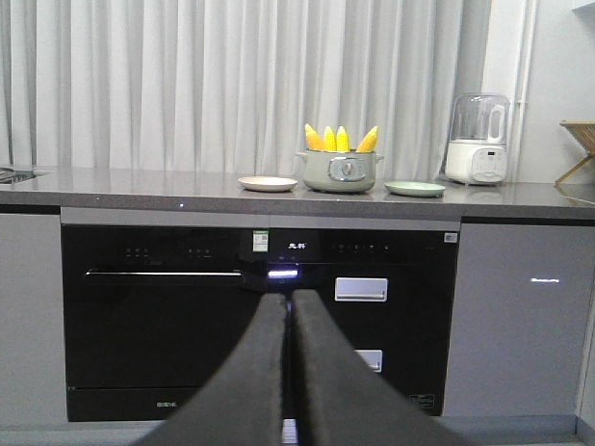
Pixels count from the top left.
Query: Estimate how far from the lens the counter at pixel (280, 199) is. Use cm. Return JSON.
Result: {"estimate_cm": 138.8}
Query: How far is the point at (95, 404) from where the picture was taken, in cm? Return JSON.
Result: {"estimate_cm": 145.9}
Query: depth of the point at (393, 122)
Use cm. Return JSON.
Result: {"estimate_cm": 200.0}
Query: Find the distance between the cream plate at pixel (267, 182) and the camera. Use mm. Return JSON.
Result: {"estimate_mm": 1628}
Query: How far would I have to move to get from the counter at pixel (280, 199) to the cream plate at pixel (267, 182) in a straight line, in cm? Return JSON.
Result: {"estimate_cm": 25.6}
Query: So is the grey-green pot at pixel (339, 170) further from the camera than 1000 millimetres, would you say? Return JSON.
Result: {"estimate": true}
